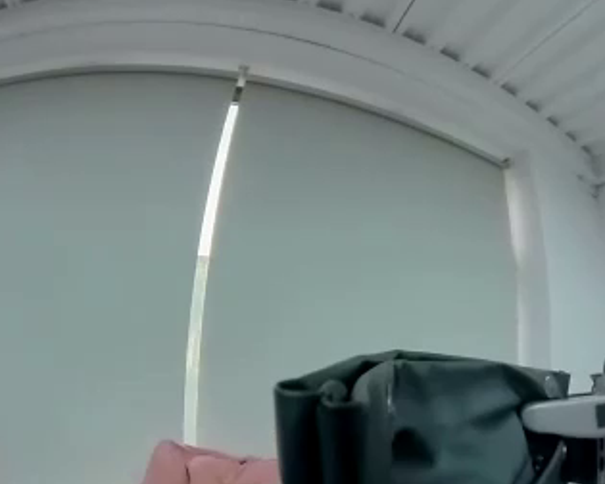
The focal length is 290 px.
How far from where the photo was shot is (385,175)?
156.0 cm

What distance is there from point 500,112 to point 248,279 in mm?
1868

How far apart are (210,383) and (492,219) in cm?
184.3

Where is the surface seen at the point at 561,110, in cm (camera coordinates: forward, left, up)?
(164.4, -174.8, 108.0)

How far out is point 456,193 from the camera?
5.439 ft

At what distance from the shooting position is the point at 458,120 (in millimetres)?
1730

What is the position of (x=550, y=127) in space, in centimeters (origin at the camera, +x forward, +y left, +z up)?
(179.5, -177.6, 99.5)

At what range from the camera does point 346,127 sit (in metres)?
1.616

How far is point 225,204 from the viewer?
1303mm

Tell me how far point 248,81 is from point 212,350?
1.388m

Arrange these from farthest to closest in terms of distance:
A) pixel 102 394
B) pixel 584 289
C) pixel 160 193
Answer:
pixel 584 289 → pixel 160 193 → pixel 102 394

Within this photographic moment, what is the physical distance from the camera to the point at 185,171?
132.1cm

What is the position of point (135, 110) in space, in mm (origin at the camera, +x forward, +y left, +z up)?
(1392, 816, 689)

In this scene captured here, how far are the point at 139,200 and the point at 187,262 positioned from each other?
1.178 feet

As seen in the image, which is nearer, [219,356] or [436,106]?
[219,356]

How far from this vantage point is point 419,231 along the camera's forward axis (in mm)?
1488

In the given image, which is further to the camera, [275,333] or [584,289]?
[584,289]

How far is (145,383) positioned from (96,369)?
0.677 ft

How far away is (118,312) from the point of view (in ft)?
3.432

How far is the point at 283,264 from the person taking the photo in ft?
4.128

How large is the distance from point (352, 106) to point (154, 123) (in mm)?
1034

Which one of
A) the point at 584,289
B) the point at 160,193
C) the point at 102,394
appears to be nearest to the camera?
the point at 102,394

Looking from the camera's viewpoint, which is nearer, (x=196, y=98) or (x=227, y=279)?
(x=227, y=279)
